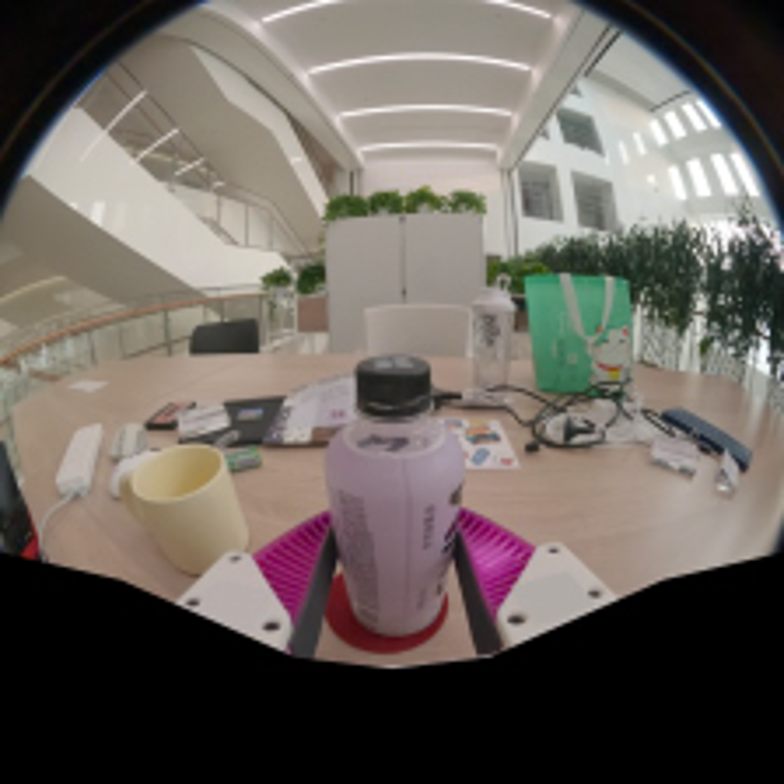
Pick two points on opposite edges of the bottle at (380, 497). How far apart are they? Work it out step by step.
Physical size ≈ 4.9 cm
Edges: (330, 497), (460, 497)
Apparent size = 460 − 330 = 130 px
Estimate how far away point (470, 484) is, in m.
0.324
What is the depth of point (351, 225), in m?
2.704
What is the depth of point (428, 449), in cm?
10.5
